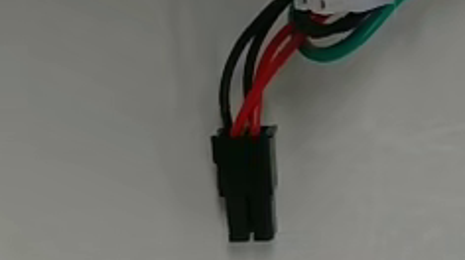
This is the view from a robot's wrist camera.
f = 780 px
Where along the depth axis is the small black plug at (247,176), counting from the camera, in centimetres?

17.6 centimetres.

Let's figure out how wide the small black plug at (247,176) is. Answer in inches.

0.5 inches.

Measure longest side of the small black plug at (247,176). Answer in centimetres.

2.5 centimetres.

